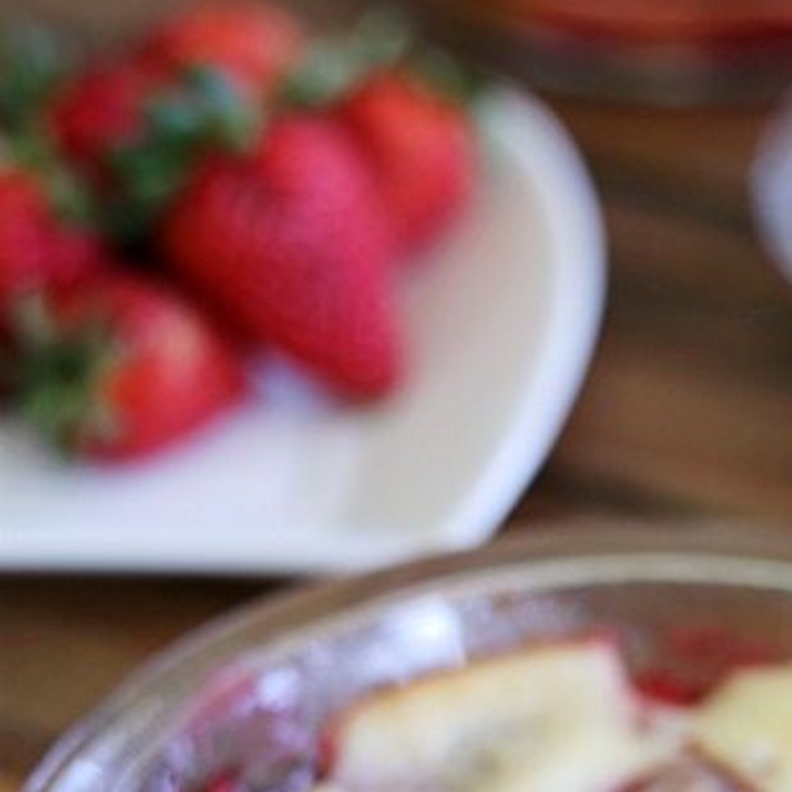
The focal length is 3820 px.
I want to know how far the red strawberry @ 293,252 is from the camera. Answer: about 56.8 centimeters
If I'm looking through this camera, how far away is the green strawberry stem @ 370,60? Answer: about 60.9 centimeters
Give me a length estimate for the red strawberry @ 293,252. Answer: about 4.4 centimeters
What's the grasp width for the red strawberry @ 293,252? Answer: about 2.9 centimeters
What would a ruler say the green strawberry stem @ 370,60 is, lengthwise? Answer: about 3.0 centimeters
